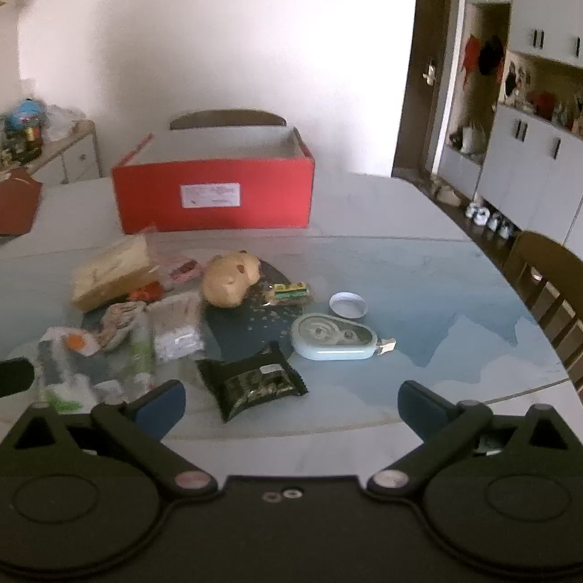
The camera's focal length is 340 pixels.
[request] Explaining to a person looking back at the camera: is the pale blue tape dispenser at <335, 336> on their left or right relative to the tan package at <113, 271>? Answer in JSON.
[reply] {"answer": "left"}
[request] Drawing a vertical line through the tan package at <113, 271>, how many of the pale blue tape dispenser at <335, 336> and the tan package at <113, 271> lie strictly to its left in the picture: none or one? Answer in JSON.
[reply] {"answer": "none"}
